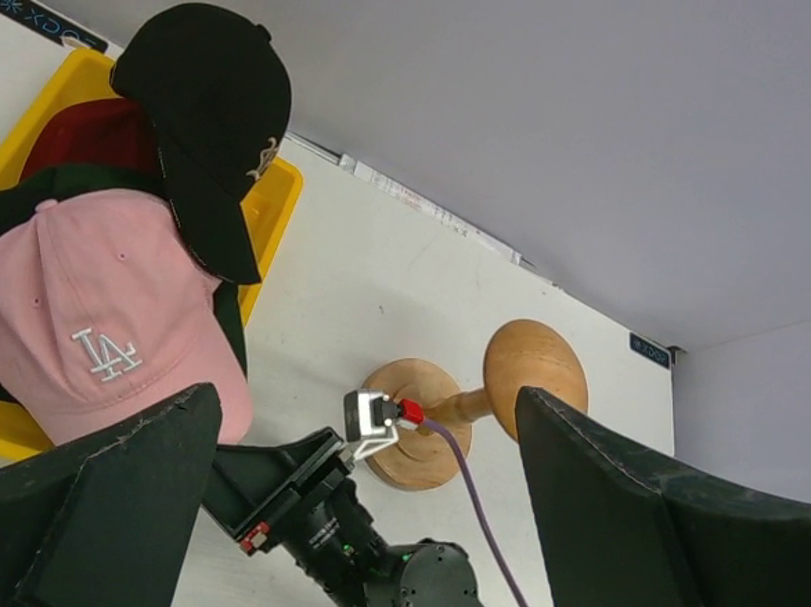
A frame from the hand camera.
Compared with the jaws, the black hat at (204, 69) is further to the left in the image.
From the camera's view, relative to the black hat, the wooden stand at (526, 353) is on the right.
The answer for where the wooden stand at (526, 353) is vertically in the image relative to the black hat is down.
